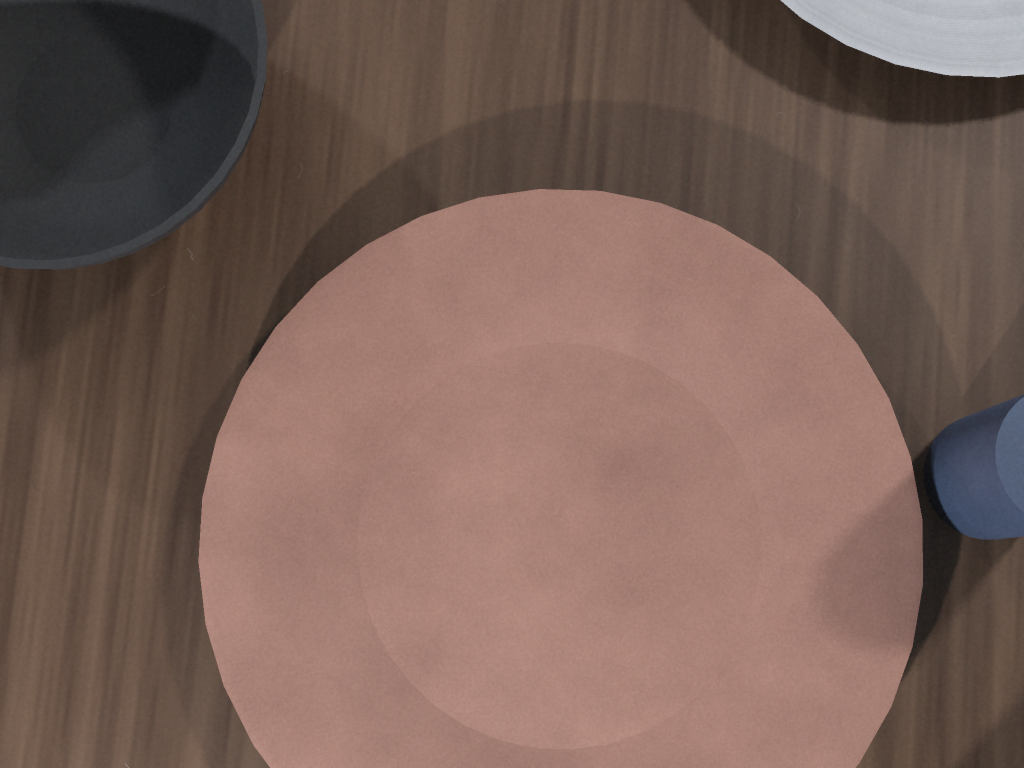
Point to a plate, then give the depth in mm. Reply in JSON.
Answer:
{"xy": [561, 505], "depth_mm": 502}

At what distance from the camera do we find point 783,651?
490mm

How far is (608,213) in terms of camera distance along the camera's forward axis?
502 millimetres

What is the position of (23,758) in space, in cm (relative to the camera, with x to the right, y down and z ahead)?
(-16.7, 12.8, 49.4)

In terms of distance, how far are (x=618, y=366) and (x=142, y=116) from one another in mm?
194

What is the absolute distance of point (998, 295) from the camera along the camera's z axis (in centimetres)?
51.6

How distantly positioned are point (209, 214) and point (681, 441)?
188mm

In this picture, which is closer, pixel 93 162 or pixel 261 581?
pixel 261 581

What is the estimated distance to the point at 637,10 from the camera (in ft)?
1.745

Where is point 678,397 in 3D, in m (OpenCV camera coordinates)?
(0.059, 0.005, 0.507)

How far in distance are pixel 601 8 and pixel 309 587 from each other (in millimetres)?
235

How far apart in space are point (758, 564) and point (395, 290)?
158mm

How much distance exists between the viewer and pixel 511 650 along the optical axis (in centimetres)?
49.5

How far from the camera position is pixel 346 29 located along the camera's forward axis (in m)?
0.531

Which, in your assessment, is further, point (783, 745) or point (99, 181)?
point (99, 181)

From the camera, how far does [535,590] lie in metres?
0.498

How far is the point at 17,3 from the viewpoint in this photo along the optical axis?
520mm
